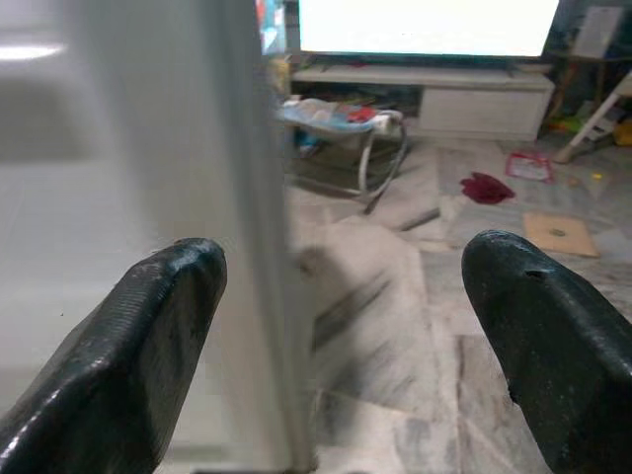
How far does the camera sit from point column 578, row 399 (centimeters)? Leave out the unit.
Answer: 6.2
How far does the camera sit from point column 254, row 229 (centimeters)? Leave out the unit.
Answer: 28.6
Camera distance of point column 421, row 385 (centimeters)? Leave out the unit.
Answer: 93.8
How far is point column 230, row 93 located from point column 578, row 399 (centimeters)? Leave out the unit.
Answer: 21.4
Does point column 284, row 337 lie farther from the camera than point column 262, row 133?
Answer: Yes
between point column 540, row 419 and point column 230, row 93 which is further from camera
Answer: point column 230, row 93
